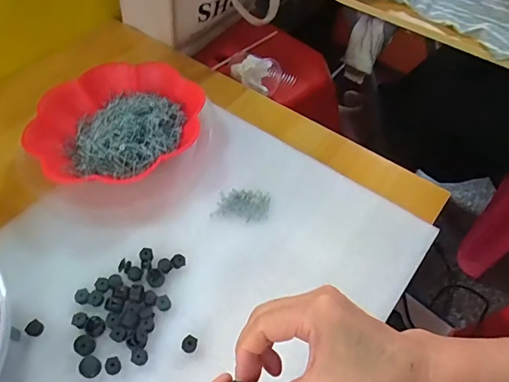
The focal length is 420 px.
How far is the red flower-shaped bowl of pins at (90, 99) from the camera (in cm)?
53.5
